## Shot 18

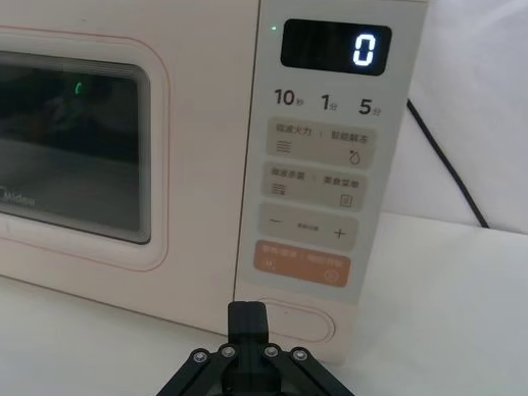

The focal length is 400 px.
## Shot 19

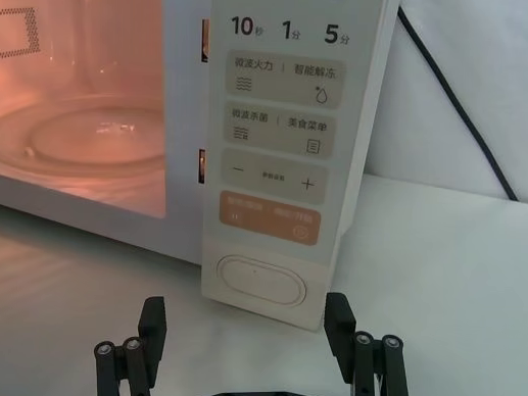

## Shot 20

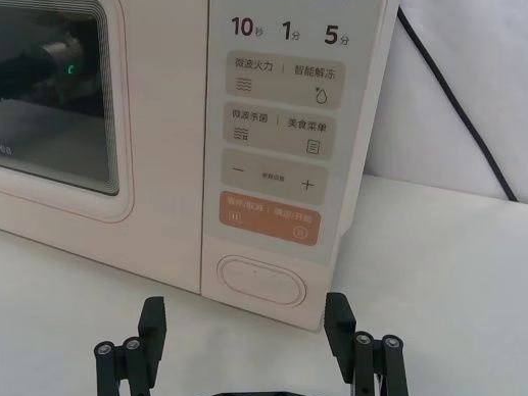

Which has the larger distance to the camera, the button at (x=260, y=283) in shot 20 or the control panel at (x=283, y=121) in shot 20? the button
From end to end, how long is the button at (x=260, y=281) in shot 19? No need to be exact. 2 inches
